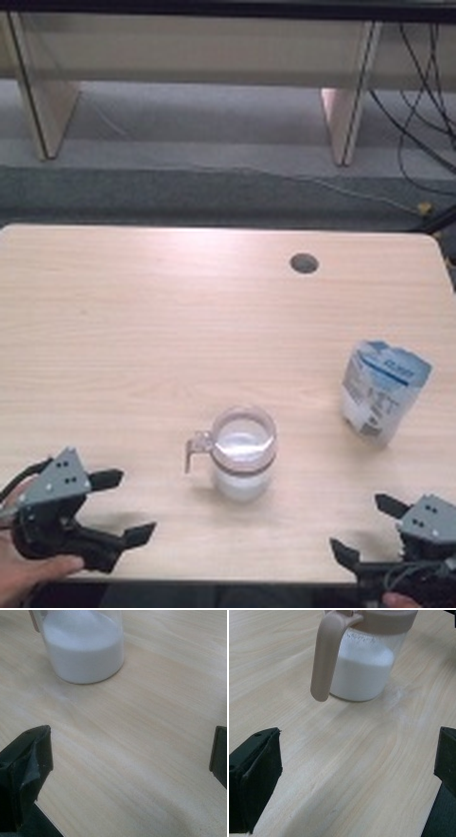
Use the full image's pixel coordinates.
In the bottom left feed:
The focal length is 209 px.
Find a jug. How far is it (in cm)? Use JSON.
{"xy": [83, 642], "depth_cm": 17.6}
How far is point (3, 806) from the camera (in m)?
0.067
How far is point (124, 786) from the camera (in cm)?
14.4
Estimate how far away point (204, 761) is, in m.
0.150
